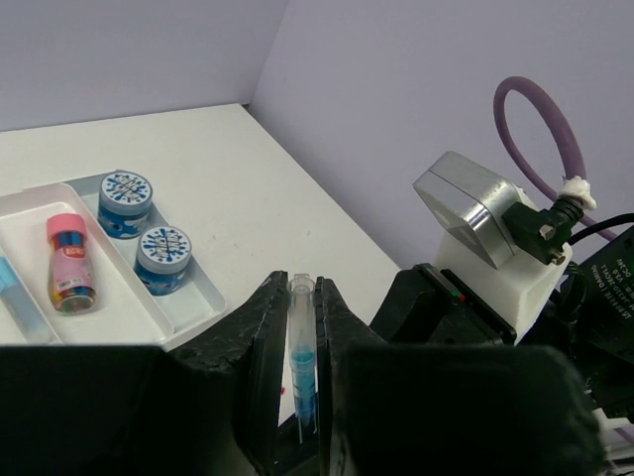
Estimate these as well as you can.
Question: Where does the cap at (64, 222) sit laterally compared with the fingertips (centimeters)? Count left as positive.
Answer: 30.2

Question: From the fingertips, how far forward (along the gripper axis) is the cap at (64, 222) (centimeters)?
Answer: 23.0

